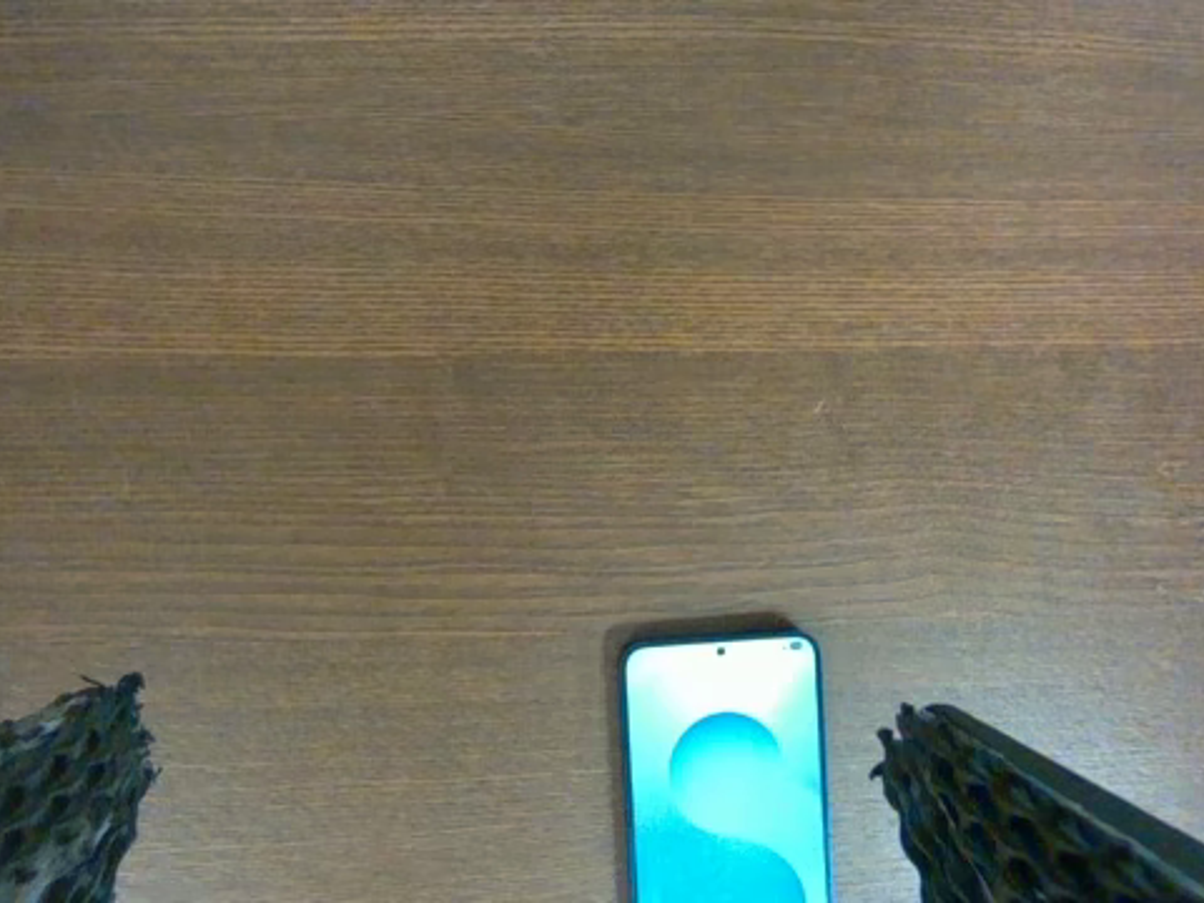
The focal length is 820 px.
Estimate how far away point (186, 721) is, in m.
0.294
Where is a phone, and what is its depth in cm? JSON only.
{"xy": [718, 691], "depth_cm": 30.0}
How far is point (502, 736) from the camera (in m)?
0.303
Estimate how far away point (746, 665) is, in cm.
30.1
